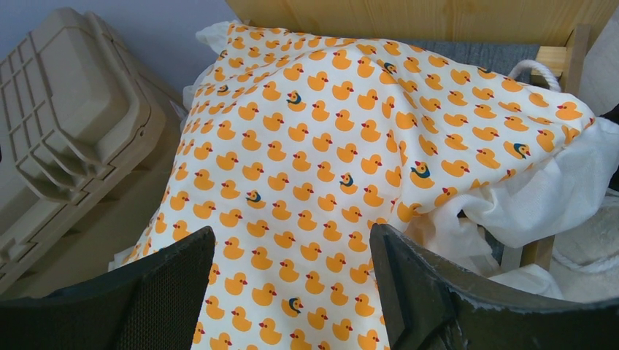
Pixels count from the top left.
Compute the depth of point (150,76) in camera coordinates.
The camera's distance to point (150,76) comes out to 436 mm.
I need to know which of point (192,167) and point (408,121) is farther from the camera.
Ranking point (192,167) and point (408,121) by depth, the farther comes out as point (192,167).
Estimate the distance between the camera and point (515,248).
Point (515,248) appears at a camera distance of 225 mm.
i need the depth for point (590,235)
The distance from the camera to point (590,235) is 298 mm.
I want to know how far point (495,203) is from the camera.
Point (495,203) sits 195 mm from the camera.
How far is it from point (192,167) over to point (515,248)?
The distance separating point (192,167) and point (515,248) is roughly 250 mm.
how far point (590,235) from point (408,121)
Straight-line distance, point (590,235) to point (408,121): 238 mm.
